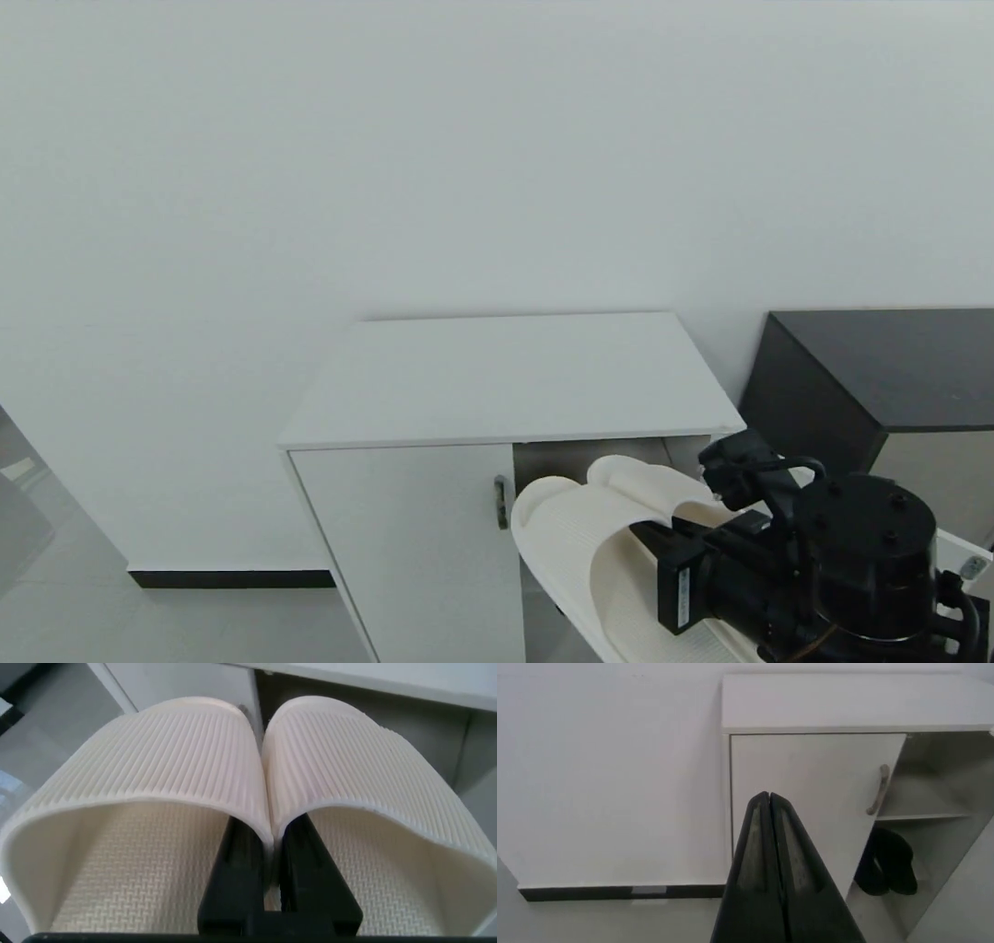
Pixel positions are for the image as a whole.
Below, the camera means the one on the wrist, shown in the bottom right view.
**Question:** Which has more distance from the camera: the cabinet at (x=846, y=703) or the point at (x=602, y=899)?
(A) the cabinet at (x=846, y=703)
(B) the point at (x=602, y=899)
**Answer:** B

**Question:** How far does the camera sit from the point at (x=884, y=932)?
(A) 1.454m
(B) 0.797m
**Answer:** B

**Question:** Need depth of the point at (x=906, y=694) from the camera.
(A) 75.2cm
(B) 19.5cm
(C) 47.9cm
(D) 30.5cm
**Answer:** C

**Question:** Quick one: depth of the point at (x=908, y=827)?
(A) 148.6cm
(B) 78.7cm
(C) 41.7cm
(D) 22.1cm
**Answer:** B

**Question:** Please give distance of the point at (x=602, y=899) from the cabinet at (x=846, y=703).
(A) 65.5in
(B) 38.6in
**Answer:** B

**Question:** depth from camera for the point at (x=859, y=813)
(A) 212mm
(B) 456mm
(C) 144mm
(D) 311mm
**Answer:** B

